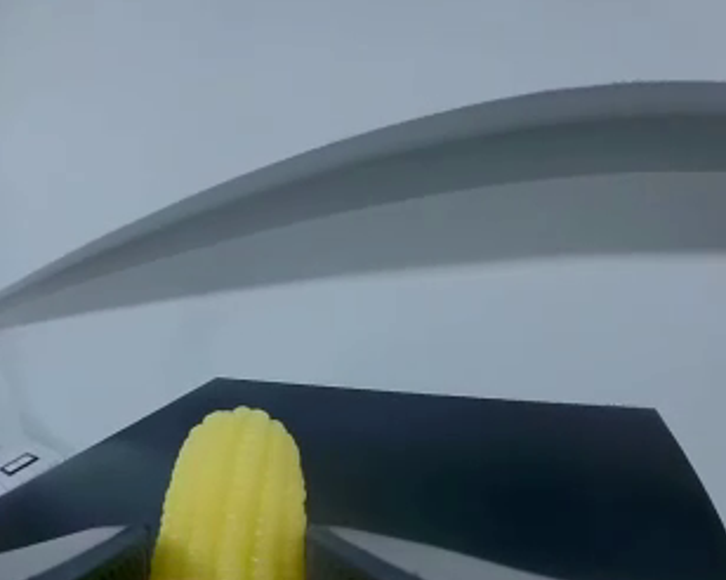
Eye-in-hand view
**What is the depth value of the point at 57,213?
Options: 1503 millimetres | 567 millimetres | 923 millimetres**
567 millimetres

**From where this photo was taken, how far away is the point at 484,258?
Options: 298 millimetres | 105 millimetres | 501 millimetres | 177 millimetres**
501 millimetres

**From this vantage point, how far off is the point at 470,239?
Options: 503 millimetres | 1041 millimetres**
503 millimetres

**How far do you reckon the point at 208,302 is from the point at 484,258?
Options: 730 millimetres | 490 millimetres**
490 millimetres

